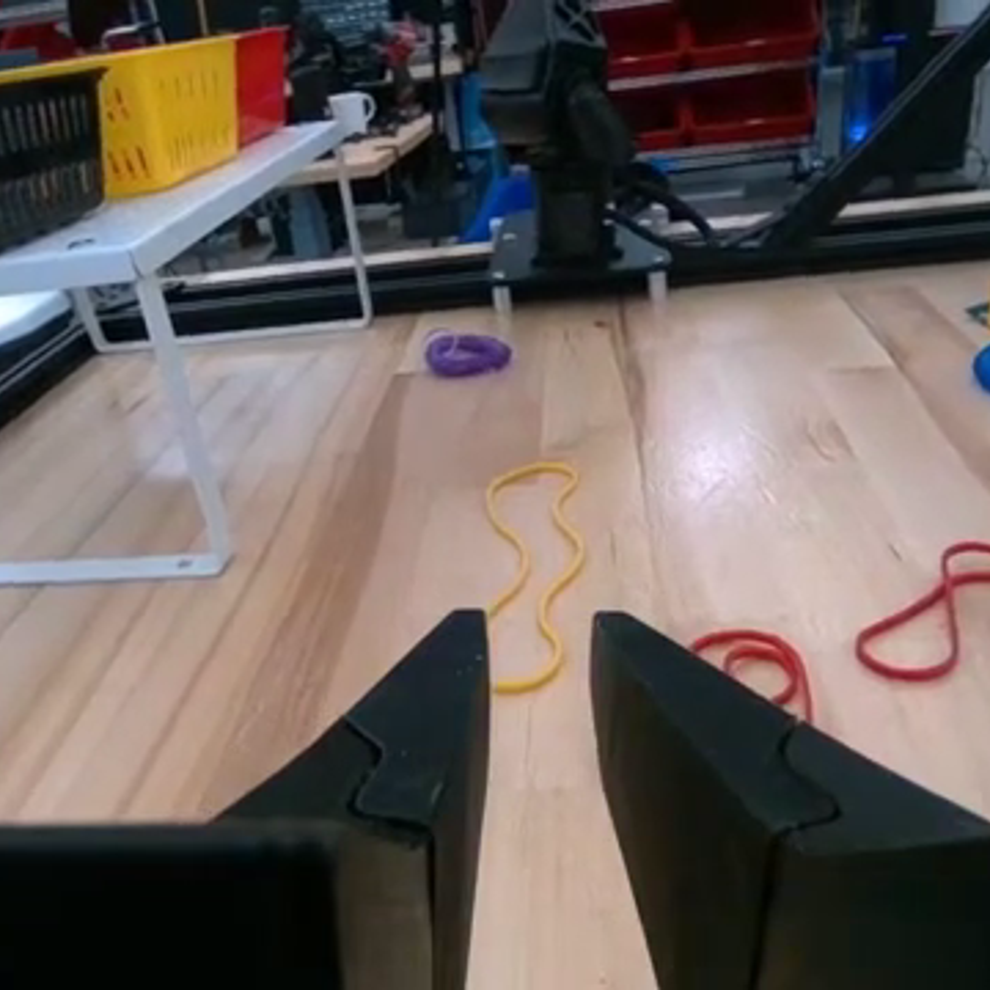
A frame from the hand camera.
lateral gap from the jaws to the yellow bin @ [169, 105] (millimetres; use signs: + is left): 141
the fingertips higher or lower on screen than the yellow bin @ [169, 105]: lower
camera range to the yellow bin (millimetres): 393
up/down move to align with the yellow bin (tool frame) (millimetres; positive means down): -87
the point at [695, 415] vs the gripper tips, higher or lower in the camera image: higher
